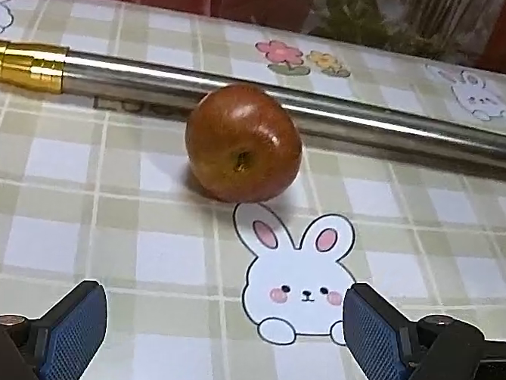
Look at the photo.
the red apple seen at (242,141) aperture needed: 6.3 cm.
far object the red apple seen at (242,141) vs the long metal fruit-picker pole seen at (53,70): The long metal fruit-picker pole.
